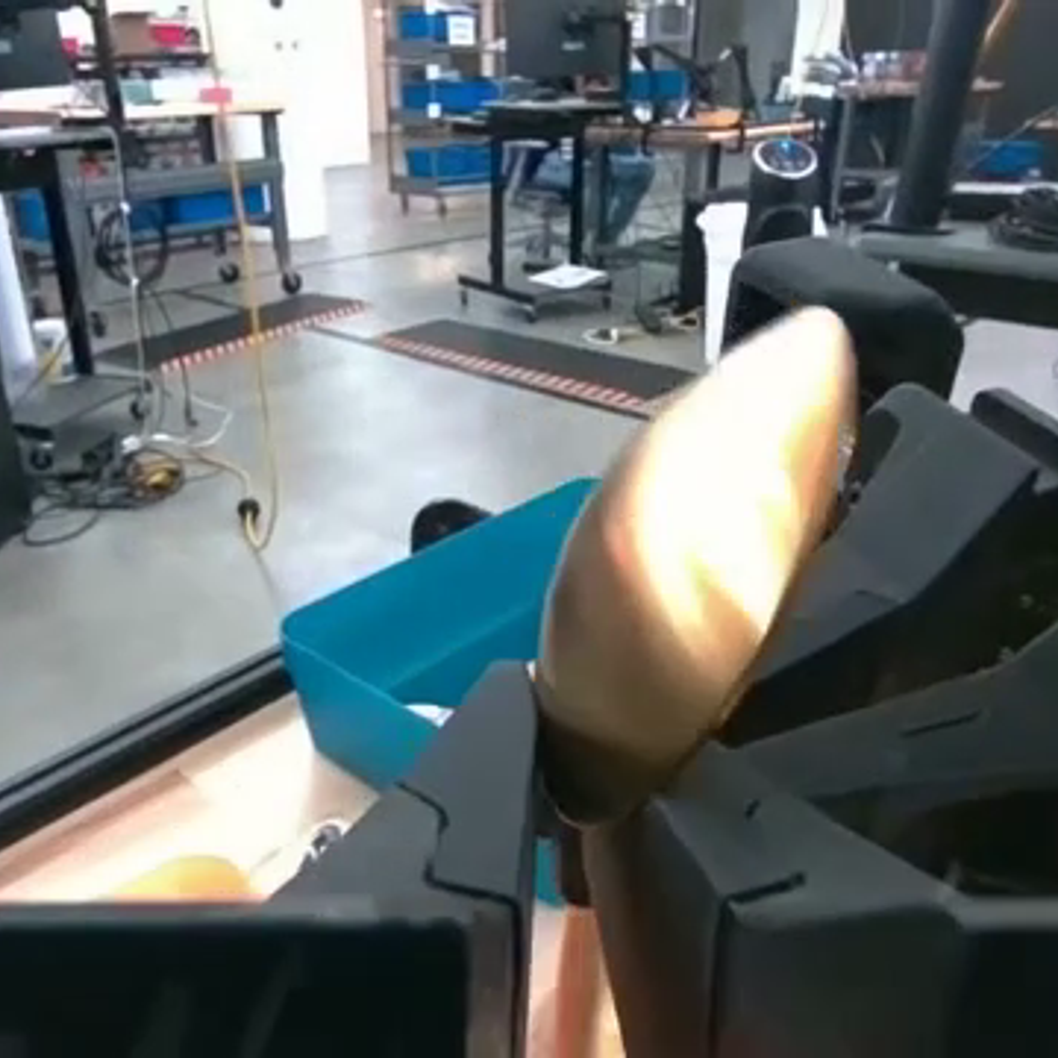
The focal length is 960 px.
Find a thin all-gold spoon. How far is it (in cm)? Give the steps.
Position in the image: (697, 559)
Endpoints: (584, 509), (783, 605)
Span in pixels = √((783 - 584)² + (605 - 509)²) = 221 px
Physical span ≈ 1.9 cm
Distance = focal length · physical span / span in pixels = 960 · 1.9 / 221 = 8.3 cm
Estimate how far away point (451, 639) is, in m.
0.549
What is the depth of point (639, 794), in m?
0.077
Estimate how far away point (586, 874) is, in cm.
9.1
